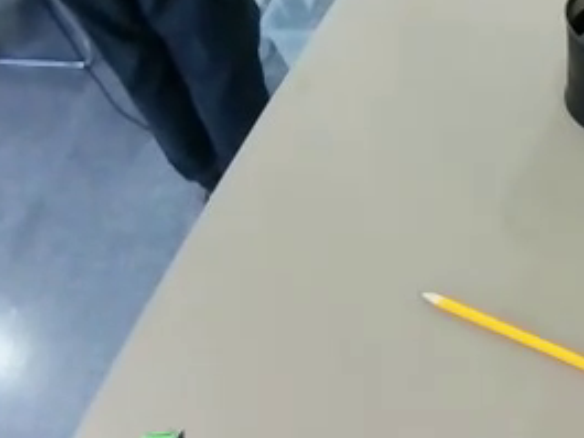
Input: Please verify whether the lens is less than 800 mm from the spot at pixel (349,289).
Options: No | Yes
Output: Yes
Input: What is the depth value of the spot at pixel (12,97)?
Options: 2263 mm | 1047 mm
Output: 2263 mm
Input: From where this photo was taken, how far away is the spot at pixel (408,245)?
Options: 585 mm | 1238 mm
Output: 585 mm
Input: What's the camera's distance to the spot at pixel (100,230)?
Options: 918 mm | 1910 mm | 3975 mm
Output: 1910 mm
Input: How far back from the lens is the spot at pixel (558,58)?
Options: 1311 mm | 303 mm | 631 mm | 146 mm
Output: 631 mm
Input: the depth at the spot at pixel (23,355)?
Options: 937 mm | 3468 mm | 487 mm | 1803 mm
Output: 1803 mm
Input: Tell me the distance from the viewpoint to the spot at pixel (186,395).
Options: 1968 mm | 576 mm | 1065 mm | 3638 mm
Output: 576 mm
